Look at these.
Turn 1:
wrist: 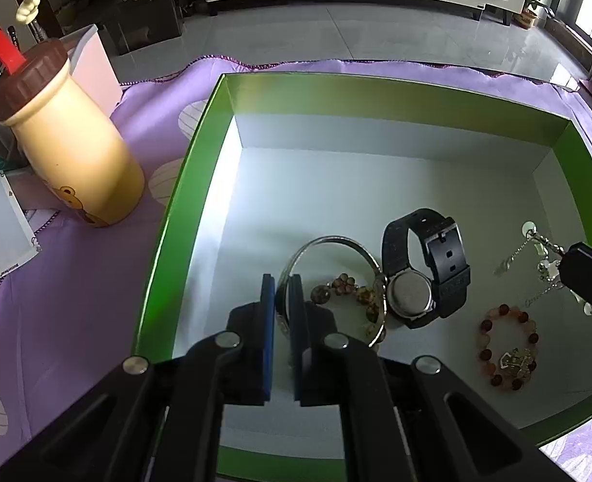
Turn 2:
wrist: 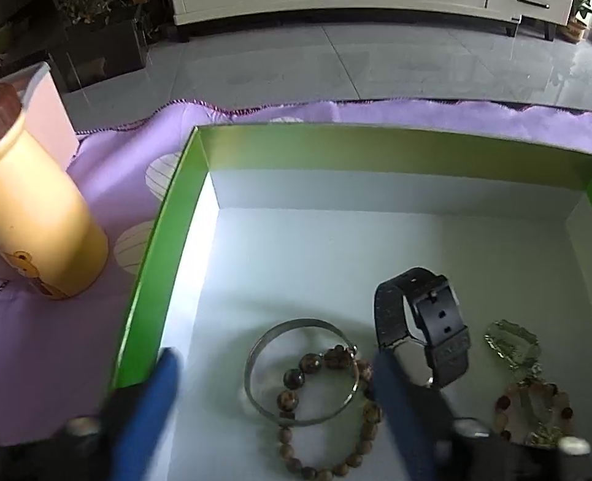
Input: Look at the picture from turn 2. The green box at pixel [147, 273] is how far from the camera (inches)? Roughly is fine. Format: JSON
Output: {"result_in": 6}
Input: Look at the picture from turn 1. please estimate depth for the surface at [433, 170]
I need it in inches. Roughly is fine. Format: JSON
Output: {"result_in": 8}
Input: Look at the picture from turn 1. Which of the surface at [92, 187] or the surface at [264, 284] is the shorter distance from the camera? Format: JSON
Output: {"result": "surface at [264, 284]"}
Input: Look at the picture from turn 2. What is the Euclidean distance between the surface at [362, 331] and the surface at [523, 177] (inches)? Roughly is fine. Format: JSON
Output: {"result_in": 6}
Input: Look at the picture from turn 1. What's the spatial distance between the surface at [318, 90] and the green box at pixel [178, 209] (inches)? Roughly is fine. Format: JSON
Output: {"result_in": 4}
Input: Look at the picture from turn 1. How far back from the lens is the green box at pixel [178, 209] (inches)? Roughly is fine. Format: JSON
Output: {"result_in": 5}
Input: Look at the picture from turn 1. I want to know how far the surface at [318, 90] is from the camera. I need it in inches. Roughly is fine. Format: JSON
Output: {"result_in": 7}
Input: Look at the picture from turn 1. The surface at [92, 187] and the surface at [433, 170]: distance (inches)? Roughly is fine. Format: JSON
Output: {"result_in": 10}
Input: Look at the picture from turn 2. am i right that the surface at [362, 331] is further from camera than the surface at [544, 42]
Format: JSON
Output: {"result": false}
